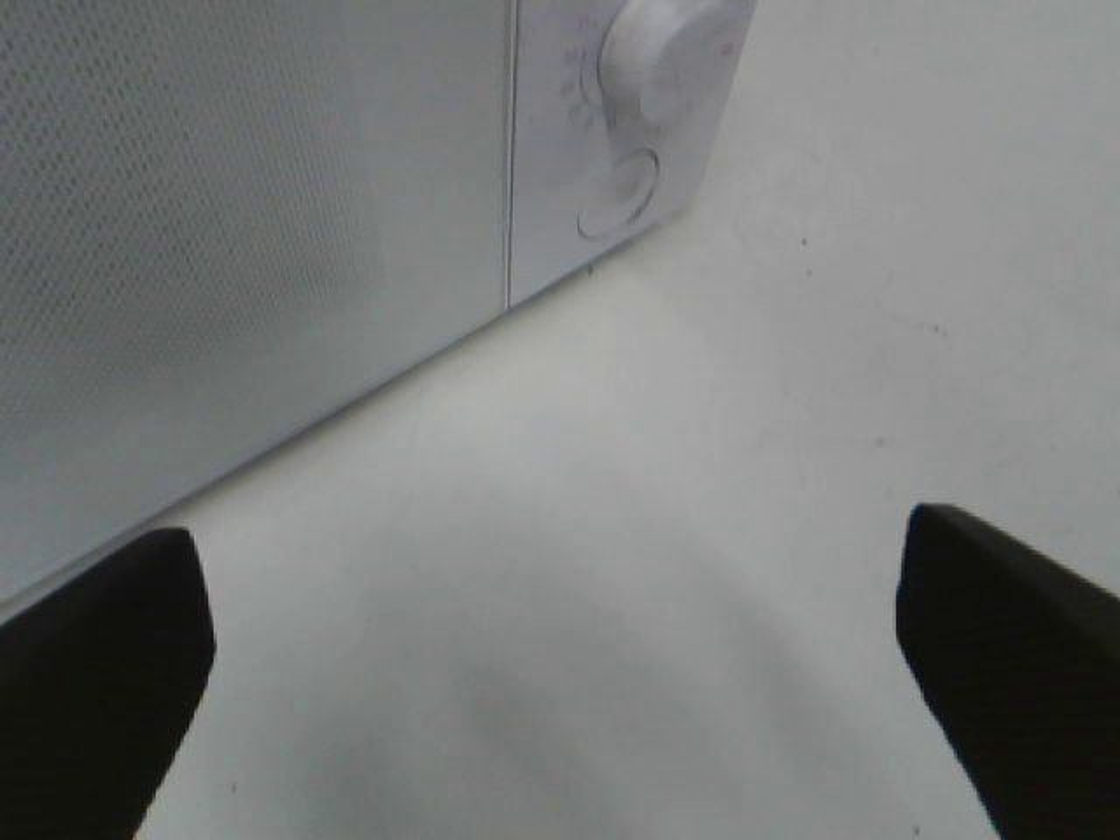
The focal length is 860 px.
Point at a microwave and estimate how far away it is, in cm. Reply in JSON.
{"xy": [340, 153], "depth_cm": 20.6}
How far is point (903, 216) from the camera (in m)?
0.360
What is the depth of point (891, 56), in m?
0.419
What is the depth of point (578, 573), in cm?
26.8
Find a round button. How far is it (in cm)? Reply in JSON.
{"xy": [620, 196], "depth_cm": 29.7}
